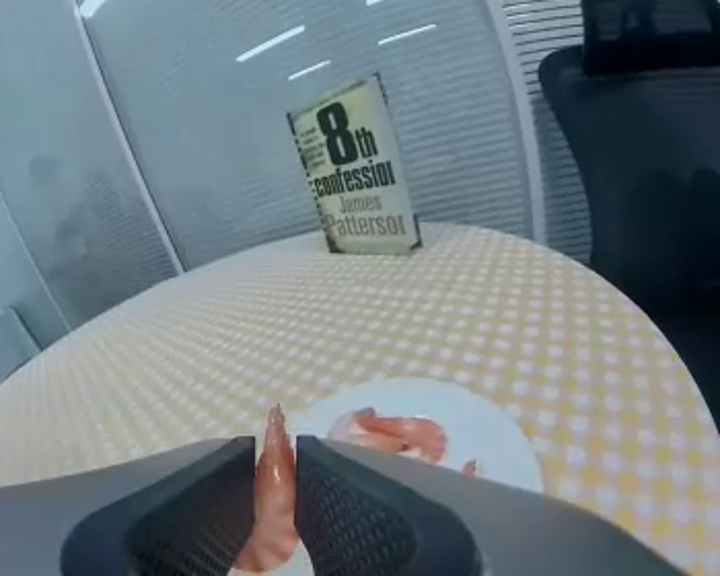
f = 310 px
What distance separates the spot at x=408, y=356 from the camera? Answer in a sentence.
The depth is 256 mm.
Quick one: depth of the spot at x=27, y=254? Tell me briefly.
1055 mm, roughly.
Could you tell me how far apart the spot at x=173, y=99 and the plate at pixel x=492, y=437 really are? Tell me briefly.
About 999 mm, straight-line.
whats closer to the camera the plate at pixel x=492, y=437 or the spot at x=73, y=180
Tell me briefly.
Should be the plate at pixel x=492, y=437.
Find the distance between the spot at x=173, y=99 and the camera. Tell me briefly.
Roughly 691 mm from the viewpoint.
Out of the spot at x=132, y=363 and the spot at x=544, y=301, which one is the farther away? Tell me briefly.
Farther: the spot at x=132, y=363
